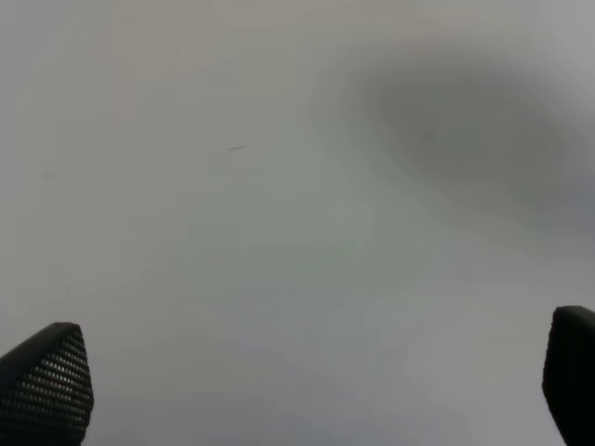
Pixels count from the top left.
Q: Distance of point x=81, y=230 from the lens?
A: Approximately 16.4 inches
Q: So how far away from us is point x=435, y=148 in this picture?
A: Approximately 17.7 inches
Q: How far away from the viewer does point x=201, y=111 sit?
A: Approximately 18.5 inches
